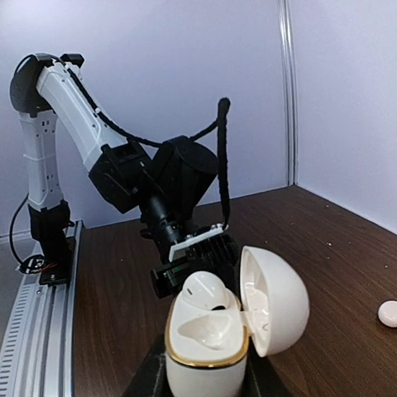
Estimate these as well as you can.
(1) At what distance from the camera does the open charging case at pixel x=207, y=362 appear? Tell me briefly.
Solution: The depth of the open charging case at pixel x=207, y=362 is 6.0 centimeters.
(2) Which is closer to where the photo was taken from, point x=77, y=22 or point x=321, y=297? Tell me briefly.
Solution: The nearer to the camera, of point x=77, y=22 and point x=321, y=297, is point x=321, y=297.
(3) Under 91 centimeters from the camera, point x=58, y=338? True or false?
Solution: true
